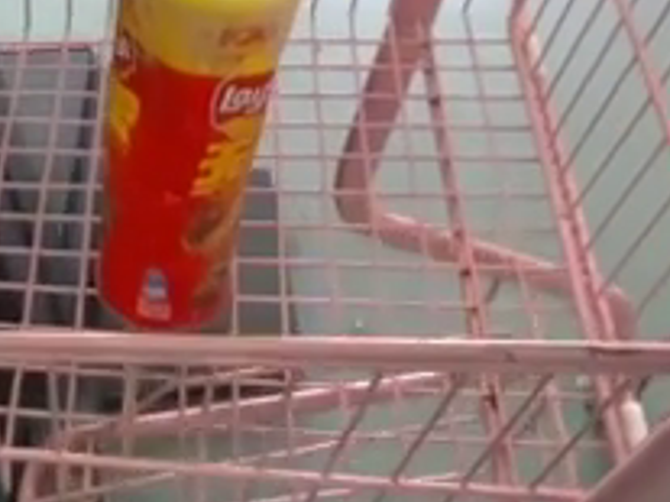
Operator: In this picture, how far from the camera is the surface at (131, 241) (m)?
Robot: It's 0.446m away.
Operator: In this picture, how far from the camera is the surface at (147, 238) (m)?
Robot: It's 0.441m away.
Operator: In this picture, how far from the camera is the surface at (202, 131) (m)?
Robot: It's 0.390m away.
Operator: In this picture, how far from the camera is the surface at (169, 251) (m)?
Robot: It's 0.445m away.
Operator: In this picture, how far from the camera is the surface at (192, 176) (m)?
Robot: It's 0.409m away.
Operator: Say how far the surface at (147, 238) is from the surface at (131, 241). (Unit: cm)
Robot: About 1.0cm apart.
